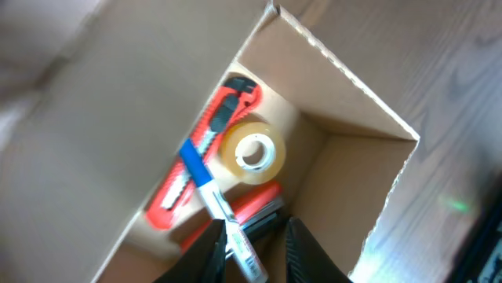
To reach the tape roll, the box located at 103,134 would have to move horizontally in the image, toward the right.
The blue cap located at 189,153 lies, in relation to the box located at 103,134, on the right side of it in the image.
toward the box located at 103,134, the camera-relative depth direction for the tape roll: closer
